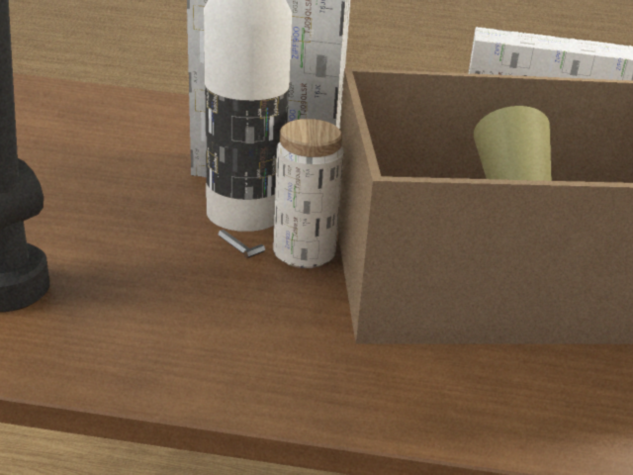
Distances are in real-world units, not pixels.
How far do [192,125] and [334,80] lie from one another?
0.597 ft

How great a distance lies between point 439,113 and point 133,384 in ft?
1.472

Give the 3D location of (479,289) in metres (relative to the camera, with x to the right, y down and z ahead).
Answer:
(0.146, 0.047, 0.743)

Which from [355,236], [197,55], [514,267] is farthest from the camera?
[197,55]

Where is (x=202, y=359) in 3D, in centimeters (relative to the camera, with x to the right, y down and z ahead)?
(-10.0, 10.7, 73.8)

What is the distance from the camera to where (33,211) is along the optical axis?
2.506ft

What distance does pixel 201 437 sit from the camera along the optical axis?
0.673 metres

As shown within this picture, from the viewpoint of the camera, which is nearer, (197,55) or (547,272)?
(547,272)

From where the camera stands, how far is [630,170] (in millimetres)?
979

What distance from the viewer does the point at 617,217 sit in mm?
712

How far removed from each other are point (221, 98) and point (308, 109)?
14.1 centimetres

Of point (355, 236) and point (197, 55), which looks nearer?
point (355, 236)

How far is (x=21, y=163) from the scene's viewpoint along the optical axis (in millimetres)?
757

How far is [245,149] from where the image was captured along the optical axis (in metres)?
0.874

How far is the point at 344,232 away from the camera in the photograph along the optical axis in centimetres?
87.0

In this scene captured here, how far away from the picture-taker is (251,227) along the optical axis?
3.033ft

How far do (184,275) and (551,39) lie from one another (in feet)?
1.877

